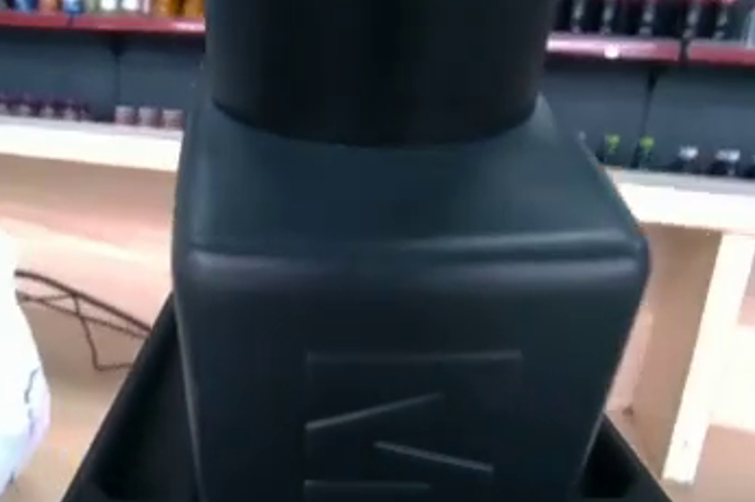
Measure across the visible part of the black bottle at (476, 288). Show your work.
Real size ≈ 3.6 cm
Edge pixels: (175, 288), (642, 288)
Size in pixels = 642 - 175 = 467 px
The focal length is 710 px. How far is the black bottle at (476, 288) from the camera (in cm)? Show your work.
Distance = focal length · real size / size in pixels = 710 · 3.6 / 467 = 5.5 cm
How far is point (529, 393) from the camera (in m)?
0.06
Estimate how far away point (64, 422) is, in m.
0.46
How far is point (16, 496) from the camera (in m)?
0.38
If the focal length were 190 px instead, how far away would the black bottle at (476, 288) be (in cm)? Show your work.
Distance = focal length · real size / size in pixels = 190 · 3.6 / 467 = 1.5 cm
